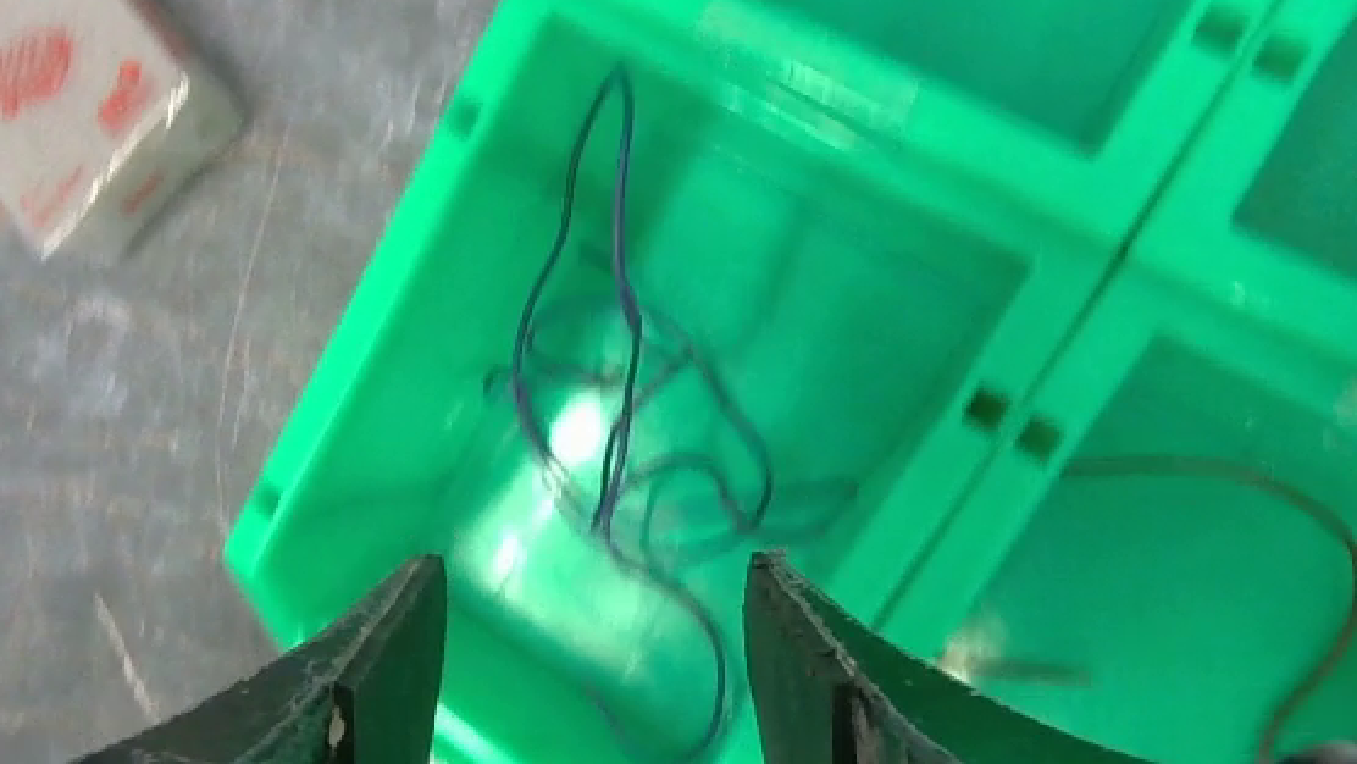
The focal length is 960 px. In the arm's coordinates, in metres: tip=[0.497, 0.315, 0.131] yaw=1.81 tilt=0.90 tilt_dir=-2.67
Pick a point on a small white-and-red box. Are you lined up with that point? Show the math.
Small white-and-red box: pixel (81, 106)
Going straight down, the gripper lands at: (705, 524)
Error right in the image: about -0.175 m
Error up in the image: about 0.120 m
Image right, in the arm's axes = (cos(yaw), sin(yaw)) = (cos(1.81), sin(1.81)) = (-0.237, 0.972)
Image up, in the arm's axes = (-sin(yaw), cos(yaw)) = (-0.972, -0.237)
Move = error right * image right + error up * image up = -0.175 * (-0.237, 0.972) + 0.120 * (-0.972, -0.237) = (-0.075, -0.199) m
Target = tip + move = (0.497, 0.315) + (-0.075, -0.199) = (0.422, 0.116) m
Length of the move = sqrt((-0.075)^2 + (-0.199)^2) = 0.213 m
Lined up (within 0.02 m)? 0.213 >= 0.02, so no
